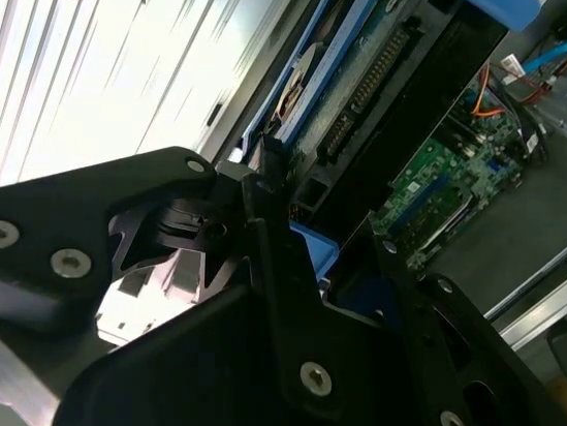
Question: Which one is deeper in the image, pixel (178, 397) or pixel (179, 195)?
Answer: pixel (179, 195)

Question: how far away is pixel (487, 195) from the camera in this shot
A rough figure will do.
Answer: 538 mm

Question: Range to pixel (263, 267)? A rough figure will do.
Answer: 88 mm

